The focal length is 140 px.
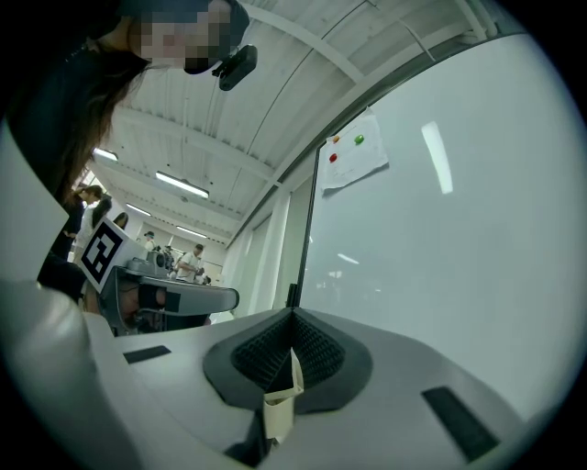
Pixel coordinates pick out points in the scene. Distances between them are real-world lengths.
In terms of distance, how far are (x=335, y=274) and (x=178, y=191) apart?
3.69m

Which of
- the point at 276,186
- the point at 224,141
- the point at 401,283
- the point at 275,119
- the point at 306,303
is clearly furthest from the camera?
the point at 276,186

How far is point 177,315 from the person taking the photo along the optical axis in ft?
0.33

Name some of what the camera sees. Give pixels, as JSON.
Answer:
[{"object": "small cream strip", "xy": [279, 405]}]

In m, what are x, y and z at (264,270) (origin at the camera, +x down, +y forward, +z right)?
(0.397, 1.699, -0.362)

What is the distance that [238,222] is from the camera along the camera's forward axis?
3785 millimetres

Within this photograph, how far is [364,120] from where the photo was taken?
0.33 meters

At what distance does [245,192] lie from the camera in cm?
277.2

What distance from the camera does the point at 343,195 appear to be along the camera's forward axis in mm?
316

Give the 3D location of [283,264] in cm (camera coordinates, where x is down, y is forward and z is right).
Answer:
(31.7, 166.1, -11.6)

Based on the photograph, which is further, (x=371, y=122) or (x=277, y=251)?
(x=277, y=251)

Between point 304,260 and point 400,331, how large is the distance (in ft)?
0.85

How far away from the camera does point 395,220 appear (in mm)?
190

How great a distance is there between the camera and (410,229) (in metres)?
0.17

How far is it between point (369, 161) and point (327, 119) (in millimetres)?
1362

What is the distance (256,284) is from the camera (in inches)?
68.33

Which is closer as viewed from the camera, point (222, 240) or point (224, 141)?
point (224, 141)

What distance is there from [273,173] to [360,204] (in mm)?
2139
